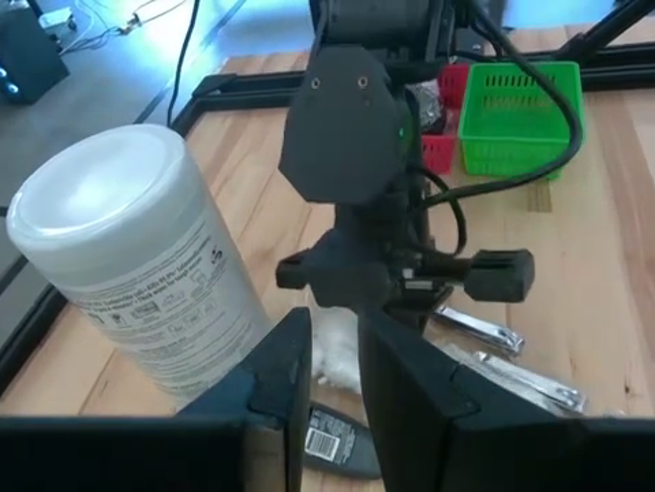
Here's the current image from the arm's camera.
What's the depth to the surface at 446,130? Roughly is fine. about 54 cm
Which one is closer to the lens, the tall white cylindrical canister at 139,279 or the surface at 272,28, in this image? the tall white cylindrical canister at 139,279
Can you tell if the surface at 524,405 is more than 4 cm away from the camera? yes
